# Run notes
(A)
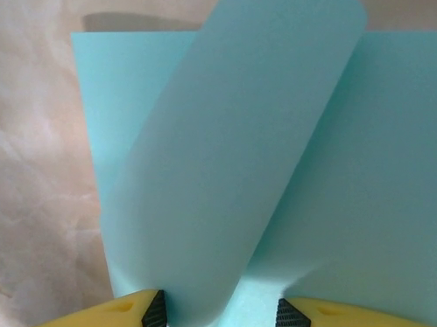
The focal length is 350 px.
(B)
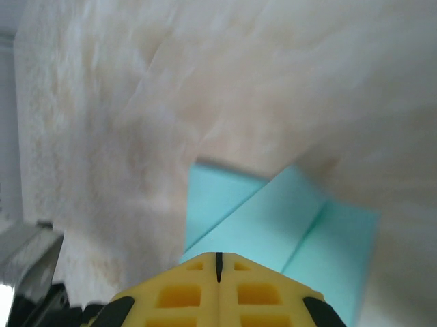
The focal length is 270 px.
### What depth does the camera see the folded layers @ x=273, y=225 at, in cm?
11.7 cm

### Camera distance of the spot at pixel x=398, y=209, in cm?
8.3 cm

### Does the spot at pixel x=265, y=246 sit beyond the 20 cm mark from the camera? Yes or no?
no

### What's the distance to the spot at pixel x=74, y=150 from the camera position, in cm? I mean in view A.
10.9 cm

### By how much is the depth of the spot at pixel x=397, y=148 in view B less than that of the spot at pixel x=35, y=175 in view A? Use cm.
4.2 cm

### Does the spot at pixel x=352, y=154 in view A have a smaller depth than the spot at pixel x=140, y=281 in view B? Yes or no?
yes

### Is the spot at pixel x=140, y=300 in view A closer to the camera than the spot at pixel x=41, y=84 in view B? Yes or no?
yes

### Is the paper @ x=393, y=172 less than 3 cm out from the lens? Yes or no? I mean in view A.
no

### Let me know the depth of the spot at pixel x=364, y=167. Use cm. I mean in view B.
8.9 cm

